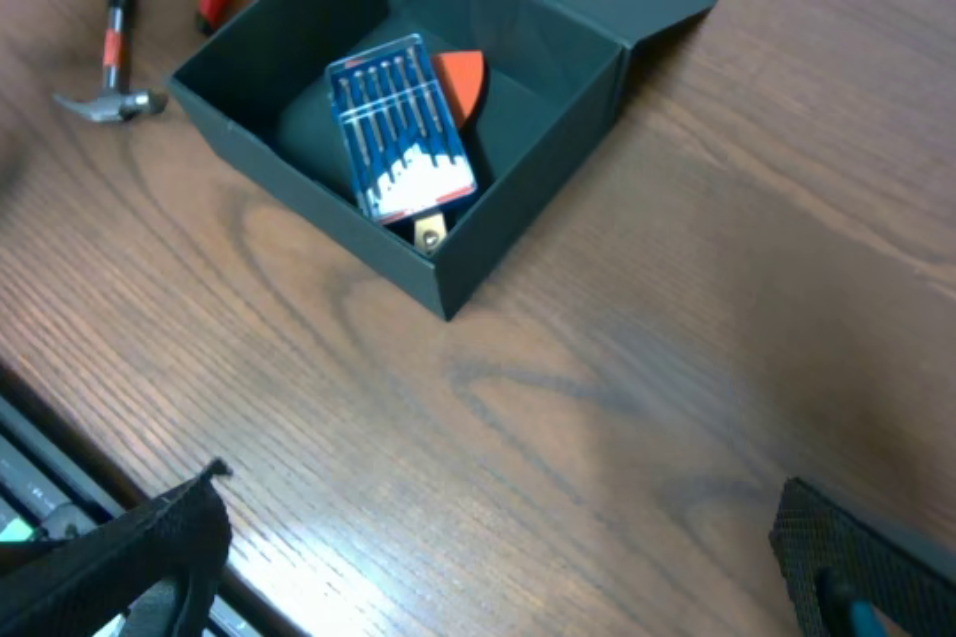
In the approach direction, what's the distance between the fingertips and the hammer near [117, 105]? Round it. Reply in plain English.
The approach depth from the fingertips to the hammer near [117, 105] is about 34 centimetres.
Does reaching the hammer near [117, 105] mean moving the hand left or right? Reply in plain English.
From the hand's current position, the hammer near [117, 105] is to the left.
